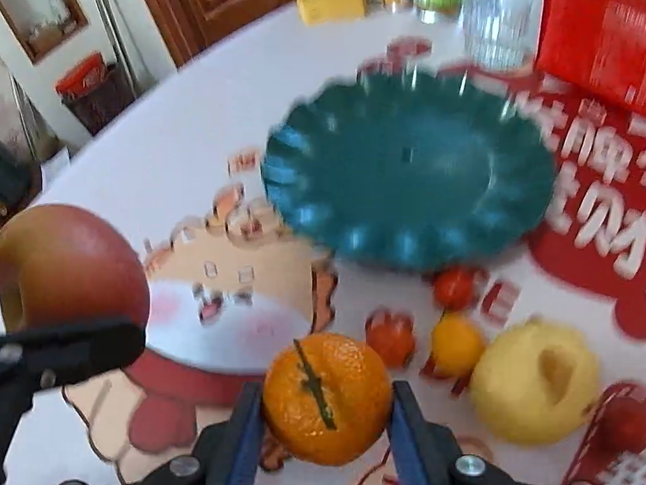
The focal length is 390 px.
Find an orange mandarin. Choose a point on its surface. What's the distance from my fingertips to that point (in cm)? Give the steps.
Where the fingertips would meet: pixel (328, 397), depth ≈ 12.9 cm
Orange mandarin: pixel (328, 397), depth ≈ 10.1 cm
Ahead = object depth - fingertip depth = 10.1 - 12.9 = -2.8 cm
Right of the fingertips ≈ 0.0 cm
Down from the fingertips ≈ -0.8 cm
Straight-line distance = sqrt(ahead^2 + right^2 + down^2) = sqrt((-2.8)^2 + 0.0^2 + (-0.8)^2) = 2.9 cm
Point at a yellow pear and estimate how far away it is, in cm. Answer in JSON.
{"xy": [535, 387], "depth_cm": 16.0}
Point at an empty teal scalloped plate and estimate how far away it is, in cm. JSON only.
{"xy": [516, 183], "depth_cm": 27.0}
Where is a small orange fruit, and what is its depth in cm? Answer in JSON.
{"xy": [458, 343], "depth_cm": 20.9}
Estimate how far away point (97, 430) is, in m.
0.248
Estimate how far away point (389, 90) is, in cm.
34.5
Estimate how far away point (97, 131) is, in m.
1.179
